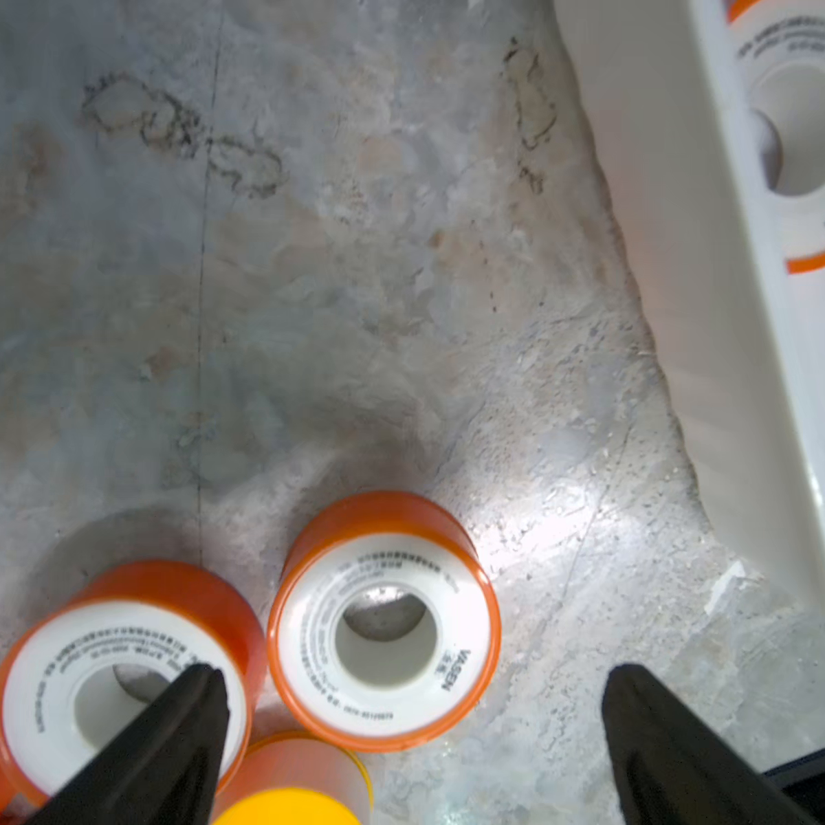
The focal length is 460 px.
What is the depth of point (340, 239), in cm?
15.0
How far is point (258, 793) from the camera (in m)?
0.153
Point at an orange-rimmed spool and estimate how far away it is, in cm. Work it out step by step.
Location: (379, 697)
Opposite edges: (269, 621), (500, 621)
Size in pixels = 500 - 269 = 231 px
Real size ≈ 7.2 cm
Distance = focal length * real size / size in pixels = 460 * 7.2 / 231 = 14.3 cm
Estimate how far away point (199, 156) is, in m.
0.144
